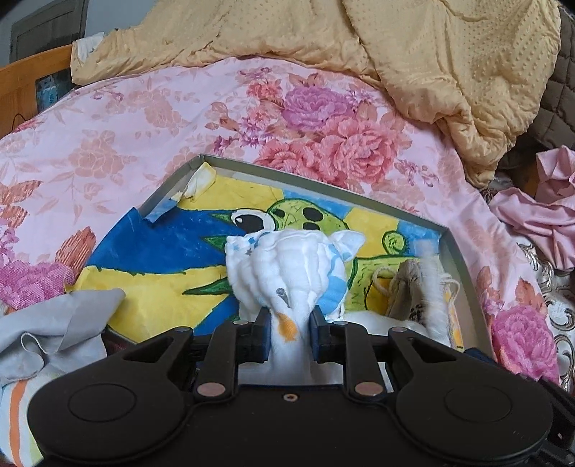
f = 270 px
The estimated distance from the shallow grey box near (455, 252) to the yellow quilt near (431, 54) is 563 mm.
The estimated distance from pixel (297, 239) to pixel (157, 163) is 238 mm.
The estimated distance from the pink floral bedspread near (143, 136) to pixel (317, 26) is 454 mm.
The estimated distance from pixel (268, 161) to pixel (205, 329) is 274 mm.
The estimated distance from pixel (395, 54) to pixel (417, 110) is 167 mm.
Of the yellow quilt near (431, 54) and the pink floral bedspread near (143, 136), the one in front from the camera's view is the pink floral bedspread.
